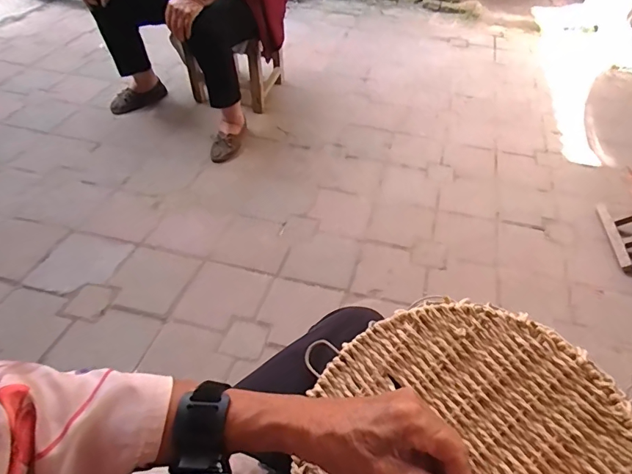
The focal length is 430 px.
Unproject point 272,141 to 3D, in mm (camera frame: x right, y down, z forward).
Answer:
(-161, -370, 1683)

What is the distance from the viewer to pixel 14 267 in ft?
4.17

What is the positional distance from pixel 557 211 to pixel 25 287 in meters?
1.62

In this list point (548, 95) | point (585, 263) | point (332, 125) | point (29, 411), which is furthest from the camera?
point (548, 95)

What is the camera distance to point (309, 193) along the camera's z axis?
1454 mm

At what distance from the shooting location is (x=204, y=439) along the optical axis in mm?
321

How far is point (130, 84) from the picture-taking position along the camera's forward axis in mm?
1821

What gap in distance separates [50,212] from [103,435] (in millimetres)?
1379

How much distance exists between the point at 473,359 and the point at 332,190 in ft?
3.85

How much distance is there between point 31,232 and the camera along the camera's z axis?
1405 mm

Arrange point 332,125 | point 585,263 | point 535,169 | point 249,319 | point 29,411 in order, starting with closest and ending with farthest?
point 29,411, point 249,319, point 585,263, point 535,169, point 332,125

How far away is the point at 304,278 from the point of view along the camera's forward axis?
3.973 ft

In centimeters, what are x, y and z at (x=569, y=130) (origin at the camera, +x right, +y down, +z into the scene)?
(112.4, -47.3, 180.0)

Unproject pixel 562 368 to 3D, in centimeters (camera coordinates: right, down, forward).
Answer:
(20.0, 10.7, 33.1)

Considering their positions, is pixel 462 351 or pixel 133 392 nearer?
pixel 133 392

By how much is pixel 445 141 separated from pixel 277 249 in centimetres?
86.2

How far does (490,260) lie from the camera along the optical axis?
1253mm

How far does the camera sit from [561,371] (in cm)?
33.0

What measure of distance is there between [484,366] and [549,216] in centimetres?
124.6

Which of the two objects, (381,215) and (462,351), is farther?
(381,215)

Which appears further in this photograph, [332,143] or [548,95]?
[548,95]

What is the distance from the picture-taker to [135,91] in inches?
73.33

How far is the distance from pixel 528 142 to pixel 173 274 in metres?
1.47
